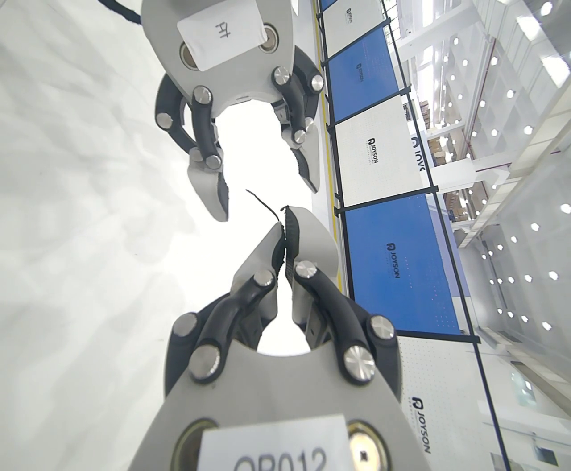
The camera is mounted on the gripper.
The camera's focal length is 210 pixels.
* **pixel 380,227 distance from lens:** 230 centimeters.
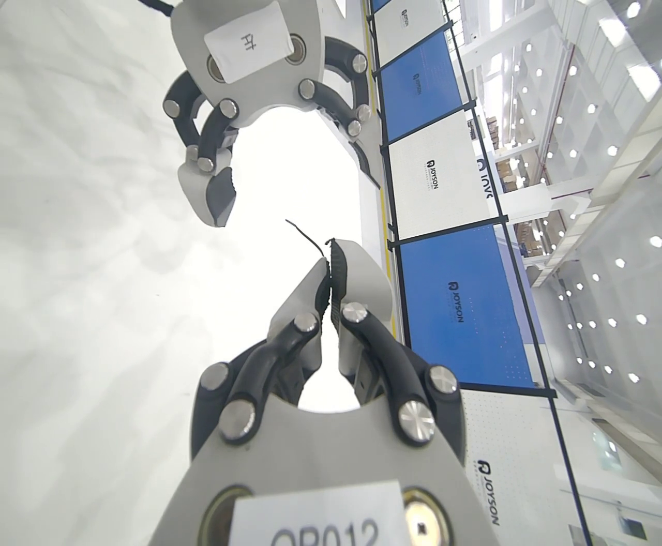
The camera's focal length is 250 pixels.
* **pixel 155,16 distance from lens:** 26 centimeters.
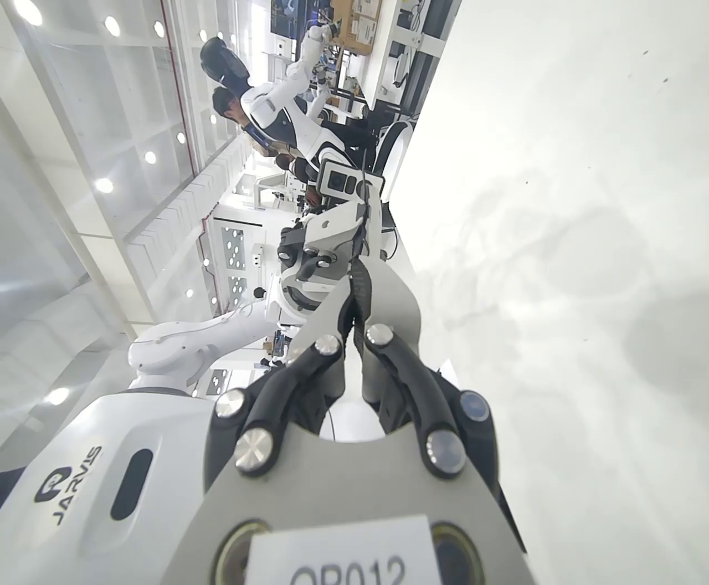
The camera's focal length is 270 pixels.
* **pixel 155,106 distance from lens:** 450 centimeters.
